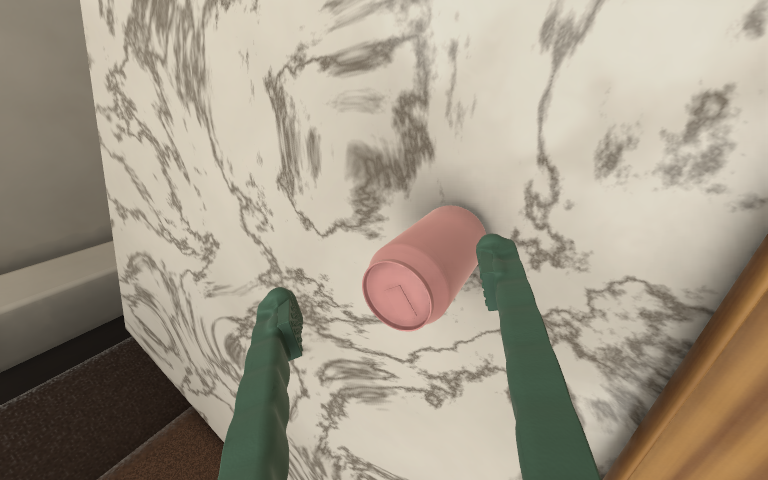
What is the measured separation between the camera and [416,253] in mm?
200

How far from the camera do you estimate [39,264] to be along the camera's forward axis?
49.37 inches

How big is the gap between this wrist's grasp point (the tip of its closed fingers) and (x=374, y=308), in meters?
0.058

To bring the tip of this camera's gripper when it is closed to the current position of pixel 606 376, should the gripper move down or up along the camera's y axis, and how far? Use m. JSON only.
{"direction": "down", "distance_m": 0.095}

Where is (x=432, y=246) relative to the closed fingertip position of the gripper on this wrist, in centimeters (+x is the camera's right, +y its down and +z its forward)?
(3.0, -1.8, 3.8)

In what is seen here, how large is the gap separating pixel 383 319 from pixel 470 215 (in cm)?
11.4

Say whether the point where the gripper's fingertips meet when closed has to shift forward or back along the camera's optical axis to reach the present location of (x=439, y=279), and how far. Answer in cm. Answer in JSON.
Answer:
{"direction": "forward", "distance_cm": 2.5}

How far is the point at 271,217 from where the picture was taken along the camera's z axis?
434 millimetres

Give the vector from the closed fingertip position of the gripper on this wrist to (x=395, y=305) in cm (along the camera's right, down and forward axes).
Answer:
(0.6, 2.1, 3.8)

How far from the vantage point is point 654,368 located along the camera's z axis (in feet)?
0.829

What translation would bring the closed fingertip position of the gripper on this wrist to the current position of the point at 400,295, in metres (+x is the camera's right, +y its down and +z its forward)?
(0.009, 0.013, 0.033)

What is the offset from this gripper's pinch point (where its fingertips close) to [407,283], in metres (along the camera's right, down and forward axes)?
(0.013, 0.005, 0.028)

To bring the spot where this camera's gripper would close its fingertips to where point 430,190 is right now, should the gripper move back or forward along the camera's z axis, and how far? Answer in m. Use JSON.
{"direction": "forward", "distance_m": 0.125}

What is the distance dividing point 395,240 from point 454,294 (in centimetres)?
5.4

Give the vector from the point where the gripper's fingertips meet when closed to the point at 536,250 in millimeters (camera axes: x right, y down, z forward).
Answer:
(126, -13, 95)

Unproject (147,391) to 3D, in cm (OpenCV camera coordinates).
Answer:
(-77.7, 49.8, 104.9)

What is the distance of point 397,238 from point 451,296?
0.053 meters

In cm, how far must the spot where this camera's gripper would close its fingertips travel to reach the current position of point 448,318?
19.1

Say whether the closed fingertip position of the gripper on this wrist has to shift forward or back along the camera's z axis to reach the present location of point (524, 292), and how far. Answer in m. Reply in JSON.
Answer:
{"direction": "back", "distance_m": 0.062}

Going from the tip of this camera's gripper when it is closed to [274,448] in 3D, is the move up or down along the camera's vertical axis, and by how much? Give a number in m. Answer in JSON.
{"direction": "down", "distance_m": 0.029}
